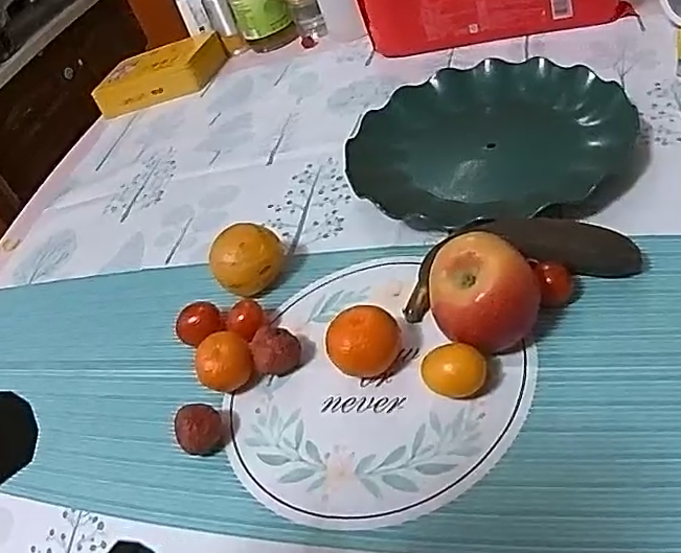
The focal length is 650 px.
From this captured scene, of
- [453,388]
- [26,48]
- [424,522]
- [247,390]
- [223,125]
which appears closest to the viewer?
[424,522]

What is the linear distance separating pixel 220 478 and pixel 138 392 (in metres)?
0.12

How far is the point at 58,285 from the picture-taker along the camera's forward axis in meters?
0.61

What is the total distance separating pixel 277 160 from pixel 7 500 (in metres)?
0.39

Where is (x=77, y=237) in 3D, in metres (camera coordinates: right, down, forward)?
(-0.287, -0.048, 0.659)

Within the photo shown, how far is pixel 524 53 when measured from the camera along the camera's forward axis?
62.9cm

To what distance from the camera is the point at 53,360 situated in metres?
0.52

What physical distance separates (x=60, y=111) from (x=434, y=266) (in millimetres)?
1669

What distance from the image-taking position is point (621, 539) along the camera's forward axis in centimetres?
26.7

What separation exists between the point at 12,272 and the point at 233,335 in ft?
1.32

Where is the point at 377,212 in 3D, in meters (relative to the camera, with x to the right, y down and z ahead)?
(0.029, -0.051, 0.509)

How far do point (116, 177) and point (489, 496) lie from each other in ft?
1.94

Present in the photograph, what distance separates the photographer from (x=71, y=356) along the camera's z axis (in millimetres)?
517

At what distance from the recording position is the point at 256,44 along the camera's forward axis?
0.85 metres

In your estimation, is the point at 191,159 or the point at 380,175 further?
the point at 191,159

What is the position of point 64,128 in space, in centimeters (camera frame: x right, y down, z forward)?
(-81.3, -44.8, 172.2)

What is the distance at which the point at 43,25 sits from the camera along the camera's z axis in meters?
1.69

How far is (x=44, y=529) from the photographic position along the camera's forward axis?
39.6 cm

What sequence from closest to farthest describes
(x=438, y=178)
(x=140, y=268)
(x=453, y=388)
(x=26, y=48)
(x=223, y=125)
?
1. (x=453, y=388)
2. (x=438, y=178)
3. (x=140, y=268)
4. (x=223, y=125)
5. (x=26, y=48)

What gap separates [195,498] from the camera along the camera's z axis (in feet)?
1.22

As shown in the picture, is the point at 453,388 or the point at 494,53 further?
the point at 494,53

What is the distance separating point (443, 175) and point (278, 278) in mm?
154
